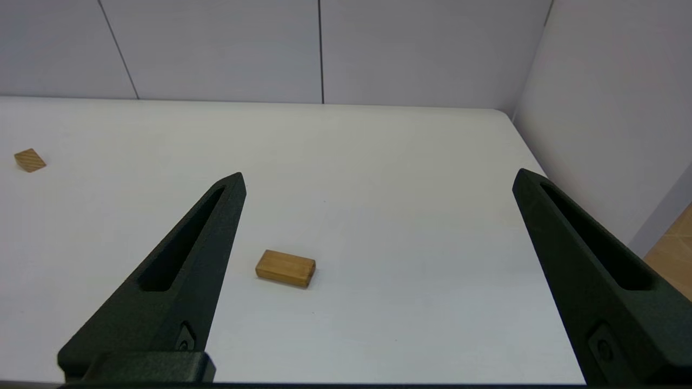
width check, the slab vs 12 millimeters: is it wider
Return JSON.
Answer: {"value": true}
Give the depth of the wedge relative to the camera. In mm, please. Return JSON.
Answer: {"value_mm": 506}
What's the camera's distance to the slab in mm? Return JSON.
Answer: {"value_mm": 340}
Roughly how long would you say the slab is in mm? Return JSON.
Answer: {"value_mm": 56}
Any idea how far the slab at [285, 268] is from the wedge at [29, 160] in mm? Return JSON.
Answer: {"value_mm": 452}
